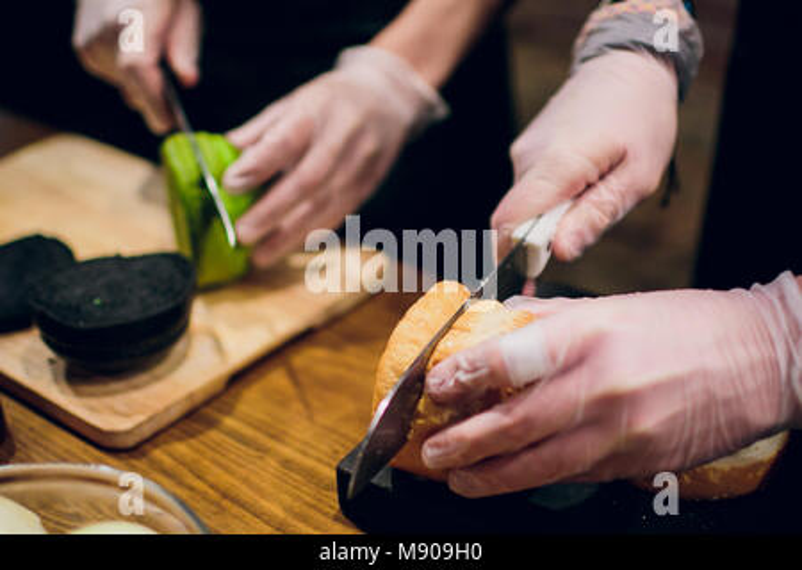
**How far away from the viewer does the black bun @ (114, 309) sit? [mm] Roughly is fine.**
695 mm.

**How far away from the viewer does the toasted bun @ (448, 346) sit? [mm] Roughly is fine.**
567 mm.

**How far away from the viewer does the spot at pixel (658, 65) sit? [mm] Roughly is fine.**
730 mm.

**How far away from the viewer does the spot at pixel (321, 362) sit? [mm] Roughly is fine.**
753 mm.

**How far away from the viewer does the spot at pixel (761, 246) sit? [mm] Roughly is fine.**
780 mm.

